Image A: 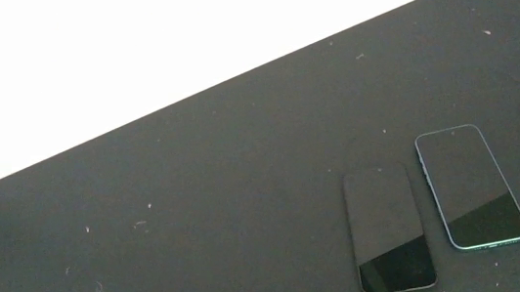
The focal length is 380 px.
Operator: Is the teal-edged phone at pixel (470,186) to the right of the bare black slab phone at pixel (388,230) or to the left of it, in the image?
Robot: right
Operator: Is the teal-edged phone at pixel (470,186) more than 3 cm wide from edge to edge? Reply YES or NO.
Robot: YES
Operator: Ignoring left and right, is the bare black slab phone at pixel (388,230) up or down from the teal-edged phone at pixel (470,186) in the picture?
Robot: down
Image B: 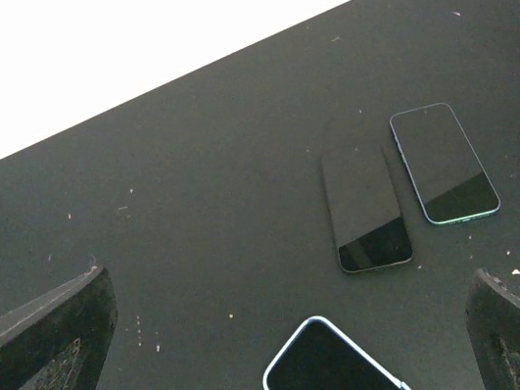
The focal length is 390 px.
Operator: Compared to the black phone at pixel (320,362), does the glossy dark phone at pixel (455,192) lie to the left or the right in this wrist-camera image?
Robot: right
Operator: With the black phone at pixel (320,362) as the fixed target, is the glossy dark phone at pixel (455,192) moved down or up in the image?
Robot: down
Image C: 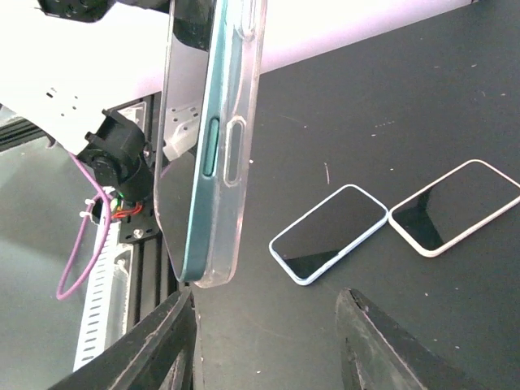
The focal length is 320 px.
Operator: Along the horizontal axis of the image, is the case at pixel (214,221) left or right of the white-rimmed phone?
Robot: left
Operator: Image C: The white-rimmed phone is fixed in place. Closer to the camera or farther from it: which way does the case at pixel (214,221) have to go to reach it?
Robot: farther
